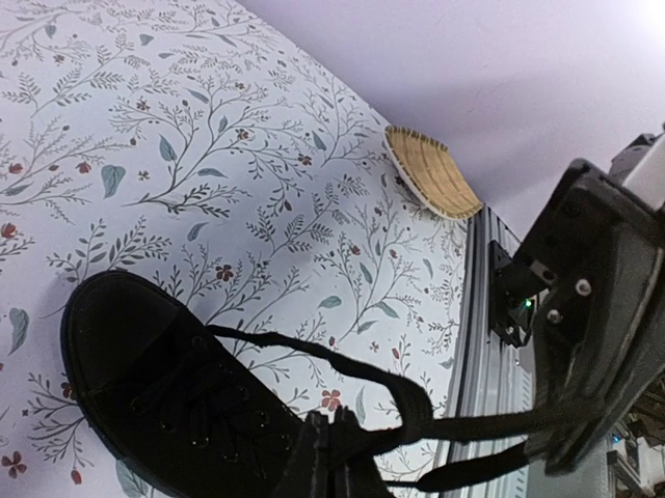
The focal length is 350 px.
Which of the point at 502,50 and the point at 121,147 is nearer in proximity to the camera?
the point at 121,147

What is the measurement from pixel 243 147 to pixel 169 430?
10.54 inches

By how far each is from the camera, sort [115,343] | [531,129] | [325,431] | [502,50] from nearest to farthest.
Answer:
[325,431] < [115,343] < [502,50] < [531,129]

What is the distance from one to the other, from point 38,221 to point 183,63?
25.9 cm

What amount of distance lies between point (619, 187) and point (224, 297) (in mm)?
239

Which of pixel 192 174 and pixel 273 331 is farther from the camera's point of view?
pixel 192 174

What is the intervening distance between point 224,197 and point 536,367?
25.8 cm

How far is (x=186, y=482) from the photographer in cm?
13.4

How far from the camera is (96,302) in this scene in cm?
14.9

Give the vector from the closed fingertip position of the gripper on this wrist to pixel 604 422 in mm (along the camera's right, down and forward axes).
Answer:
(76, -2, -24)

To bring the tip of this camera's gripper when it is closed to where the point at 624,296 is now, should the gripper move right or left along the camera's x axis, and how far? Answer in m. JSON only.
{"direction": "right", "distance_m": 0.090}

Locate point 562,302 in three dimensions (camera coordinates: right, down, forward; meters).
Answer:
(0.092, 0.023, 0.118)

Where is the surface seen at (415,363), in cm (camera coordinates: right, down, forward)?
(8.1, 11.3, 31.7)

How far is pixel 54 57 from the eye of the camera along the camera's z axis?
244 millimetres

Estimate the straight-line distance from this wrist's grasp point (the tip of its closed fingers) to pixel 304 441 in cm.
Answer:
2.1

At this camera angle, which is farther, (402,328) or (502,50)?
(502,50)

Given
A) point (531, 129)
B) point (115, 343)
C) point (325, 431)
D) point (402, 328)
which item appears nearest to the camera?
point (325, 431)

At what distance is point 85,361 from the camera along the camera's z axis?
0.133 metres

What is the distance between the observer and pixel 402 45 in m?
0.529

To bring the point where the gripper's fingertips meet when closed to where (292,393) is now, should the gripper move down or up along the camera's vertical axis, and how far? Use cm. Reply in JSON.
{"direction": "down", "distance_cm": 5.3}

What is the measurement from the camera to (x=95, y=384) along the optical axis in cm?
13.1

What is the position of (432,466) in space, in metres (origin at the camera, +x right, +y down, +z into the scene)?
(0.091, 0.196, 0.261)

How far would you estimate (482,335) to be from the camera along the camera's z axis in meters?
0.409

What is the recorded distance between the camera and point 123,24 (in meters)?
0.325

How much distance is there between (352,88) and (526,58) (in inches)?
12.39

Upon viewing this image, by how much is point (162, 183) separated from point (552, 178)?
0.666 meters

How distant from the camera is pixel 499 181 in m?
0.632
